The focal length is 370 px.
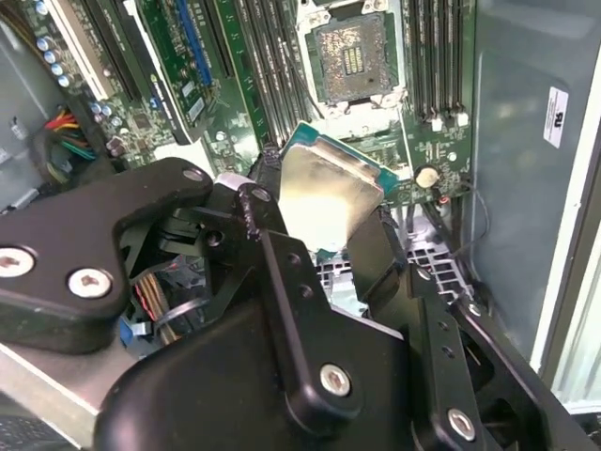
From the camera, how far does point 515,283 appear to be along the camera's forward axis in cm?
28.6

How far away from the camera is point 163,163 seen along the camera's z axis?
3.98 inches

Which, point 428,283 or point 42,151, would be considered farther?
point 42,151

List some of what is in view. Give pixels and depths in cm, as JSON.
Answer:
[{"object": "cpu", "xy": [328, 188], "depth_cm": 14.3}]

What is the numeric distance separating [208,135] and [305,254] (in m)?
0.258

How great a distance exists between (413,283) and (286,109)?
0.227 meters

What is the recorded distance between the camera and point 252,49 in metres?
0.280

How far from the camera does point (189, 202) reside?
9.8 centimetres

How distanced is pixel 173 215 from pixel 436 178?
290 millimetres

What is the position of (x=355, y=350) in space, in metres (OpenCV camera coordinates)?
(0.012, 0.027, 0.079)

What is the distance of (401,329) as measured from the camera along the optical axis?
0.100 metres

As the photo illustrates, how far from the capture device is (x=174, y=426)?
0.050m

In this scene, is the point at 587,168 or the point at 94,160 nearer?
the point at 587,168

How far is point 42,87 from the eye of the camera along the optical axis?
0.283 m

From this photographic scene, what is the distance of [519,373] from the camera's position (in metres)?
0.094

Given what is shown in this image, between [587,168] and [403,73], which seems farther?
[403,73]

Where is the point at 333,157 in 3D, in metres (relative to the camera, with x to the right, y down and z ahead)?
(0.013, -0.025, 0.138)
